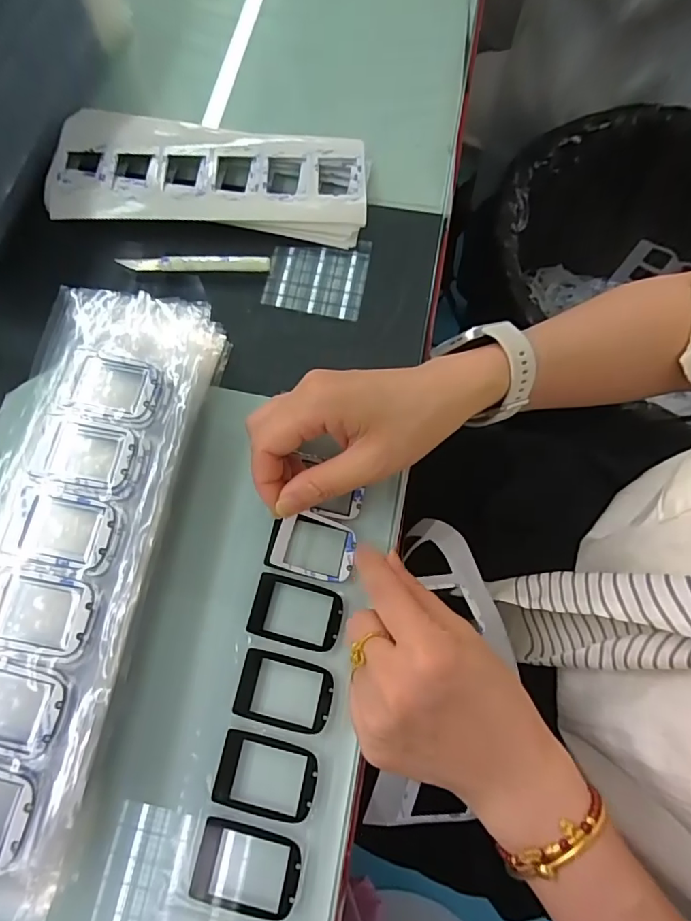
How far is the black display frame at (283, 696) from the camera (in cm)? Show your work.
Edges: (239, 679), (331, 704)
True span ≈ 5.2 cm
Apparent span = √((331 − 239)² + (704 − 679)²) = 95 px
Focal length ≈ 500 px
Depth = focal length × true span / apparent span = 500 × 5.2 / 95 = 27.4 cm
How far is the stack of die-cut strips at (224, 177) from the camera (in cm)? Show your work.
Edges: (50, 161), (366, 194)
True span ≈ 24.1 cm
Apparent span = √((366 − 50)² + (194 − 161)²) = 318 px
Depth = focal length × true span / apparent span = 500 × 24.1 / 318 = 37.9 cm
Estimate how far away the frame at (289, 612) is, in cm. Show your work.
Edges: (253, 603), (341, 627)
True span ≈ 5.2 cm
Apparent span = √((341 − 253)² + (627 − 603)²) = 91 px
Depth = focal length × true span / apparent span = 500 × 5.2 / 91 = 28.6 cm
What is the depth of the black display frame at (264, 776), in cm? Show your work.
Edges: (218, 768), (315, 791)
True span ≈ 5.2 cm
Apparent span = √((315 − 218)² + (791 − 768)²) = 100 px
Depth = focal length × true span / apparent span = 500 × 5.2 / 100 = 26.0 cm
